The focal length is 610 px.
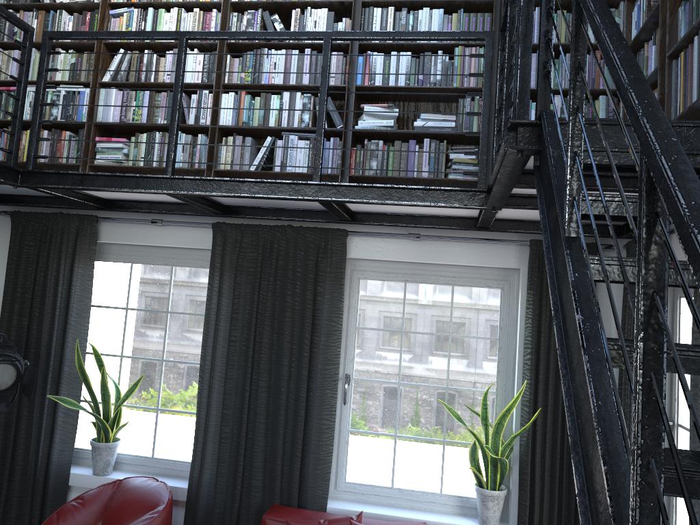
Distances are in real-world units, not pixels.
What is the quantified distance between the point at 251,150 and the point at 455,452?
2.38m

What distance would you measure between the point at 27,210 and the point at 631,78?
4535 millimetres

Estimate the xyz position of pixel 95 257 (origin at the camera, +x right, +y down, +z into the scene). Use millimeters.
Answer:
(-1805, 136, 4294)

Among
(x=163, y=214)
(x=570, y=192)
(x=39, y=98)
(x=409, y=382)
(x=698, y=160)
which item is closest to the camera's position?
(x=570, y=192)

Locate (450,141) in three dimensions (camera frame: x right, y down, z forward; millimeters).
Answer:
(658, -629, 3952)

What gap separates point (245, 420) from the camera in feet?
12.8

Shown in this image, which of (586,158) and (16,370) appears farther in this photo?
(16,370)

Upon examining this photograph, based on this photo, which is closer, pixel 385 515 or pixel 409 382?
pixel 385 515

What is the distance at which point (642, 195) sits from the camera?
80cm

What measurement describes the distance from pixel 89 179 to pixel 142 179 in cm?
32

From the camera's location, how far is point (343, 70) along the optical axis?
3918mm

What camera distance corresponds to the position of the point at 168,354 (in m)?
4.33

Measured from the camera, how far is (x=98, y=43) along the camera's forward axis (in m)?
4.24

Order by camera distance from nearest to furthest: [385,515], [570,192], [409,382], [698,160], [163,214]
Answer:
[570,192] < [698,160] < [385,515] < [409,382] < [163,214]

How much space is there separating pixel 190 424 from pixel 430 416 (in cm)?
167

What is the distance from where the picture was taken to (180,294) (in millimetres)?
4366

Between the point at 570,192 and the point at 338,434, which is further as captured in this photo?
the point at 338,434

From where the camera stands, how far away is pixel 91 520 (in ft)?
12.1

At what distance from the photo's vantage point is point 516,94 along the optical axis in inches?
76.7

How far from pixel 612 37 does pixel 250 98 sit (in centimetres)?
322

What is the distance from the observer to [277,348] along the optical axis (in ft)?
13.0

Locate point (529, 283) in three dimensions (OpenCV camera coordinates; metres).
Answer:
(1.12, 0.28, 3.76)

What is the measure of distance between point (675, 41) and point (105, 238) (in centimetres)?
370
